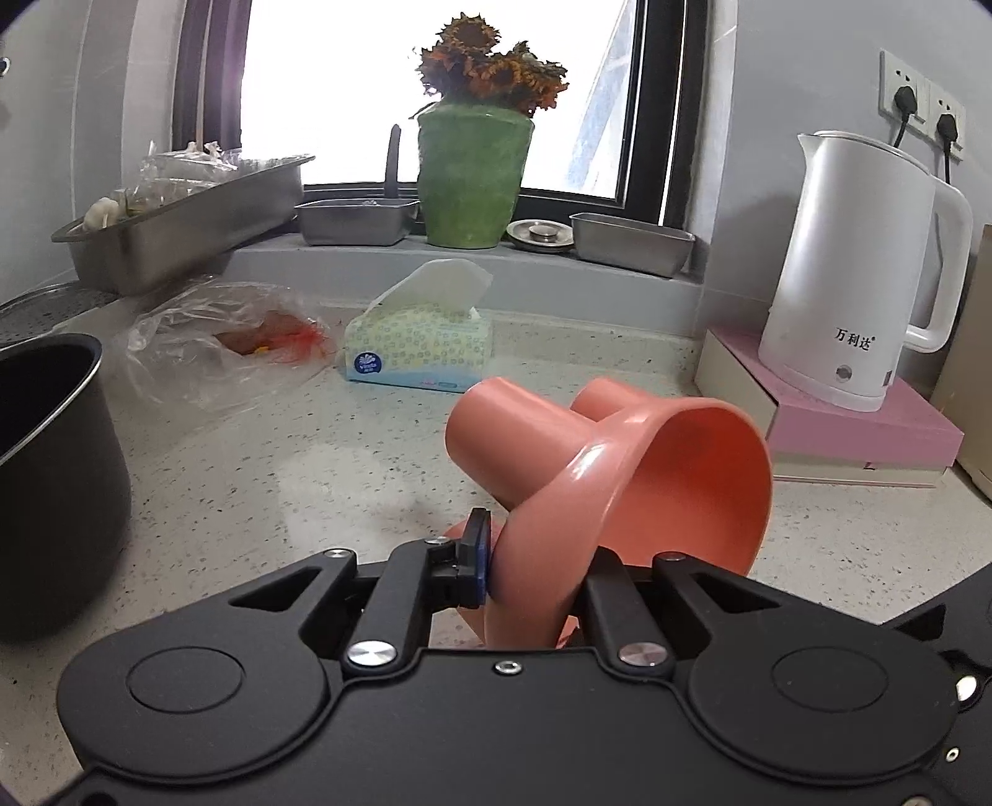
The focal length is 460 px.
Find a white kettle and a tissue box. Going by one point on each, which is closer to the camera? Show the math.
White kettle: at (838, 328), depth ≈ 30.6 cm
Tissue box: at (421, 336), depth ≈ 40.1 cm
Depths: 30.6 < 40.1
Closer: white kettle
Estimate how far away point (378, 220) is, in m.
0.46
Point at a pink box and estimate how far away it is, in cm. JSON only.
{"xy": [814, 421], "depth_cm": 30.9}
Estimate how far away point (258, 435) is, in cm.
33.5
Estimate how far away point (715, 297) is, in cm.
46.3
